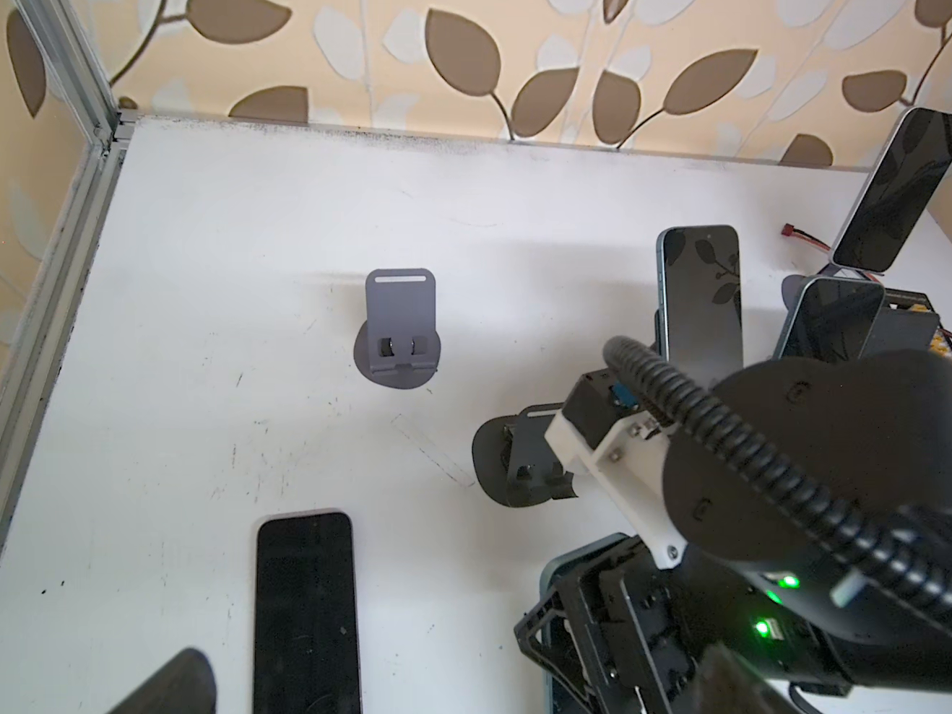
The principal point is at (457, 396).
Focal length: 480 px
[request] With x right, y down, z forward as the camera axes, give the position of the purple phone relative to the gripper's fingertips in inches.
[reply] -4.3, 4.2, 9.8
